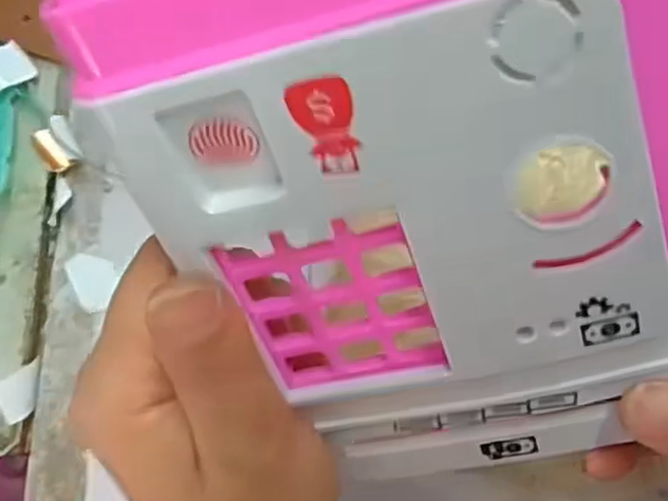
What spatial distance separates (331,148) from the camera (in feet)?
0.476

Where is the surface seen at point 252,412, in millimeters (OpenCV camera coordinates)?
(-19, 40, 181)

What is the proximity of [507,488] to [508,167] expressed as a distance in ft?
0.594

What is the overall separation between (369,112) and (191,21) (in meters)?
0.038

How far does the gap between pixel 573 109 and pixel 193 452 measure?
0.124m

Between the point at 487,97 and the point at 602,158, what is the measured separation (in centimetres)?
2.9

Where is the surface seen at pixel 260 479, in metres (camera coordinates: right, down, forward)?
(-0.017, 0.058, 0.188)

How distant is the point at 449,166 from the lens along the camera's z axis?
0.482ft

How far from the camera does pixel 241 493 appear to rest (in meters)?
0.188

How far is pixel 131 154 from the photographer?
0.499 feet

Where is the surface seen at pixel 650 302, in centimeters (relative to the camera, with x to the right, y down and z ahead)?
(7.9, 1.3, 16.8)

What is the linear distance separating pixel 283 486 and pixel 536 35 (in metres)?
0.131

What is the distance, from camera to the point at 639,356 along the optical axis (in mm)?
182

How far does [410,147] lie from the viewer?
0.144m

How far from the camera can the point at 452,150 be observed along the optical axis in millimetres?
145

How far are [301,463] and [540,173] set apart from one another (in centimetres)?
10.2

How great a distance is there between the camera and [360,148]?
14.4 cm

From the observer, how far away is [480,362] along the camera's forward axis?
181mm
